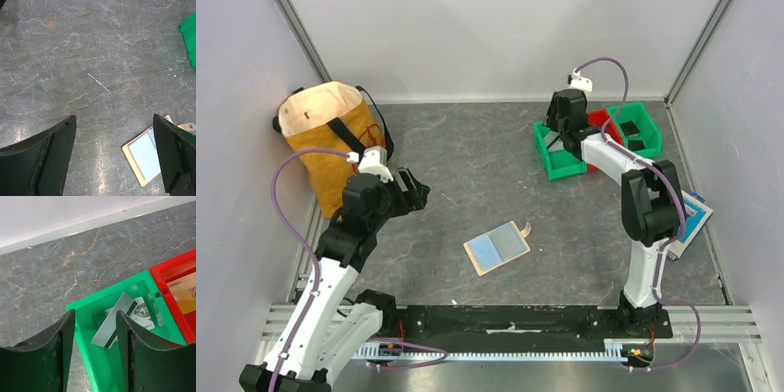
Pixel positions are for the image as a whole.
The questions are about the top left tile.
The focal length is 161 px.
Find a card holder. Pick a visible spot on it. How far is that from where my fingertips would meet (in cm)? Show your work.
Where the fingertips would meet: at (114, 119), depth ≈ 14.9 cm
Card holder: at (142, 157), depth ≈ 37.1 cm
Forward = object depth - fingertip depth = 37.1 - 14.9 = 22.2 cm
Right of the fingertips ≈ 6.3 cm
Down from the fingertips ≈ 11.7 cm
Total distance = √(forward² + right² + down²) = √(22.2² + 6.3² + 11.7²) = 25.9 cm
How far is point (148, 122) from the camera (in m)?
0.401
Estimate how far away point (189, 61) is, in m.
0.498
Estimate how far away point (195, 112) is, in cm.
47.0
